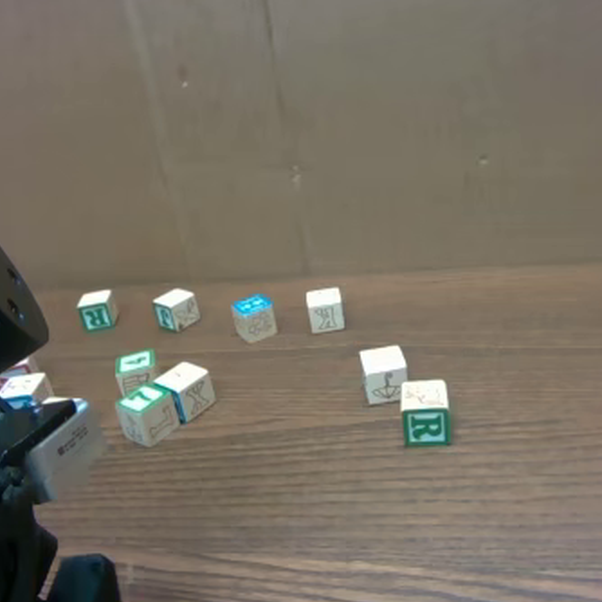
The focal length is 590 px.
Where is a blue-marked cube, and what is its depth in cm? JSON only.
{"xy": [256, 325], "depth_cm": 53.5}
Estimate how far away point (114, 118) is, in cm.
62.9
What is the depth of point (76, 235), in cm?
70.5
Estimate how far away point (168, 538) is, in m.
0.34
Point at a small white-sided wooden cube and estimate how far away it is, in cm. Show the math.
Pixel: (384, 363)
Edges: (382, 349), (388, 401)
Apparent span = sqrt((388 - 382)^2 + (401 - 349)^2) = 52 px
Actual span ≈ 3.7 cm
Depth = focal length * actual span / apparent span = 590 * 3.7 / 52 = 42.0 cm
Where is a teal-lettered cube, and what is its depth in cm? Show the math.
Pixel: (424, 392)
Edges: (423, 381), (429, 444)
Apparent span = sqrt((429 - 423)^2 + (444 - 381)^2) = 63 px
Actual span ≈ 4.0 cm
Depth = focal length * actual span / apparent span = 590 * 4.0 / 63 = 37.5 cm
